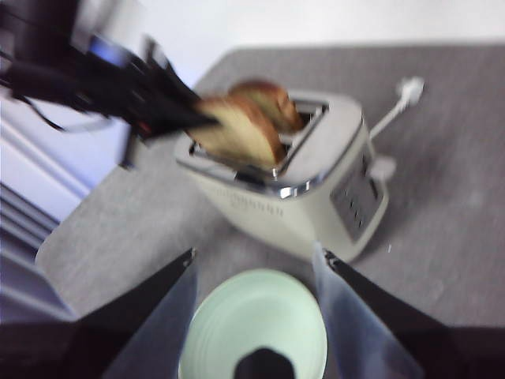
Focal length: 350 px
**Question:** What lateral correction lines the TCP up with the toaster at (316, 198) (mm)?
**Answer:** 60 right

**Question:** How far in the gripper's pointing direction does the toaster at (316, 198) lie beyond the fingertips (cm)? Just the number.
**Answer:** 21.8

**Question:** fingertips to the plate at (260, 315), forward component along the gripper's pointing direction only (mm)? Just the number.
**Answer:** 275

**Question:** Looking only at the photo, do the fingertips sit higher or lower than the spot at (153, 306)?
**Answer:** higher

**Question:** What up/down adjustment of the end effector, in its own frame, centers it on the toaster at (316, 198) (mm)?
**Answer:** 68 down

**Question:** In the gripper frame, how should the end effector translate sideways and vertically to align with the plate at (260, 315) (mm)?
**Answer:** 3 right; 265 down

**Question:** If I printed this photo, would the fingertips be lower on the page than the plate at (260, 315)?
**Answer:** no

